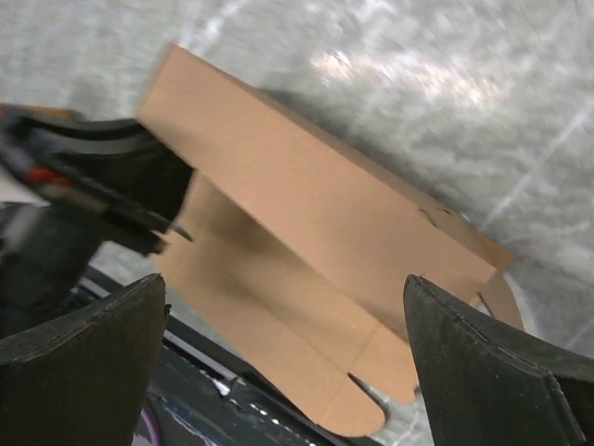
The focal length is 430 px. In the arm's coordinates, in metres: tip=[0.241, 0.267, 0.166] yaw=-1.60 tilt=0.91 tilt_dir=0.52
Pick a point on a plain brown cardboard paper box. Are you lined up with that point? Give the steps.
Plain brown cardboard paper box: pixel (311, 237)
Where the gripper would land, going straight down: (357, 259)
Offset right in the image ≈ -0.023 m
Offset up in the image ≈ 0.008 m
Image right, in the arm's axes = (cos(yaw), sin(yaw)) = (cos(-1.60), sin(-1.60)) = (-0.029, -1.000)
Image up, in the arm's axes = (-sin(yaw), cos(yaw)) = (1.000, -0.029)
Move = offset right × image right + offset up × image up = -0.023 × (-0.029, -1.000) + 0.008 × (1.000, -0.029) = (0.009, 0.023) m
Target = tip + move = (0.241, 0.267) + (0.009, 0.023) = (0.250, 0.290) m
Distance to move = √(0.009² + 0.023²) = 0.025 m
Lined up (within 0.02 m)? 0.025 ≥ 0.02, so no
